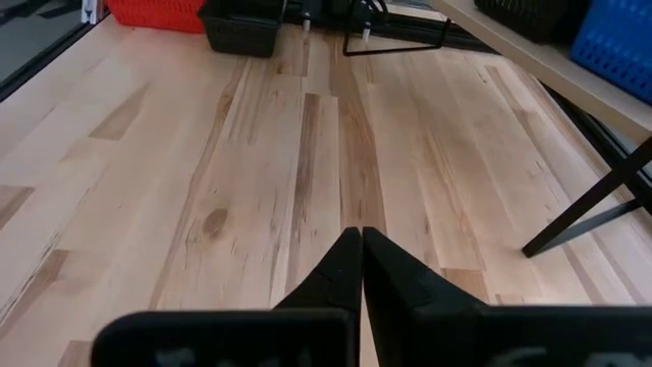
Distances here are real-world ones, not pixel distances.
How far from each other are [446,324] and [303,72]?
0.475 m

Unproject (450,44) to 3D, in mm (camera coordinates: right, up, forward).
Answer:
(222, 265, 621)

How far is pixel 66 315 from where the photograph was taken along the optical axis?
21.9 centimetres

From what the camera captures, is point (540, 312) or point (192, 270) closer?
point (540, 312)

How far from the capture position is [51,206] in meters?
0.272

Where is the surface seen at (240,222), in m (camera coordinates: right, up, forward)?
(-0.080, -0.033, 0.291)

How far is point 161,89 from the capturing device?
404 mm

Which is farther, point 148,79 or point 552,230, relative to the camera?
point 148,79

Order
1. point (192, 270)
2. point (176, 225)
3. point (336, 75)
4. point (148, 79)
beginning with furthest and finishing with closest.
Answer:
point (336, 75)
point (148, 79)
point (176, 225)
point (192, 270)

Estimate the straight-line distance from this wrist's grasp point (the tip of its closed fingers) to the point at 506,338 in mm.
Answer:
74

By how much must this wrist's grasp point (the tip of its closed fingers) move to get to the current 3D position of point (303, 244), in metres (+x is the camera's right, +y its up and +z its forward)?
(-0.036, -0.032, 0.176)

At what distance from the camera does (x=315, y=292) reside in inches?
2.53

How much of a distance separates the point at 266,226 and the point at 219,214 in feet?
0.142

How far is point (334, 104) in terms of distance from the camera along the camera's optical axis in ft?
1.435

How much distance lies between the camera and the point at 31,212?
0.872 ft

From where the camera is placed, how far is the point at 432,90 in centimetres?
50.2

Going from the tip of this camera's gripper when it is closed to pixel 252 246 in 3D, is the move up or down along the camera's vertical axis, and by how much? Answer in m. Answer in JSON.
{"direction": "down", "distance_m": 0.032}

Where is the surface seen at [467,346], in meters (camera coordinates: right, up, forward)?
(0.017, -0.020, 0.041)

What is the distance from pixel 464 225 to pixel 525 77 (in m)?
0.405

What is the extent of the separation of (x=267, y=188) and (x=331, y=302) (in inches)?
10.62

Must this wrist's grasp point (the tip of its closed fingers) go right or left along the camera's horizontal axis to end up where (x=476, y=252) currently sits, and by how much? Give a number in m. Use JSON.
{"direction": "right", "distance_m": 0.123}

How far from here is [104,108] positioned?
364 mm

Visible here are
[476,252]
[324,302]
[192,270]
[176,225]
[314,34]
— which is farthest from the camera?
[314,34]

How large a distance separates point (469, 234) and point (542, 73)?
0.152 metres

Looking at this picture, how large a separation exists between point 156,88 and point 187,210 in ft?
0.662

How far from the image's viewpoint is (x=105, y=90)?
15.24 inches

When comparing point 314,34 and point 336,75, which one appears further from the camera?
point 314,34
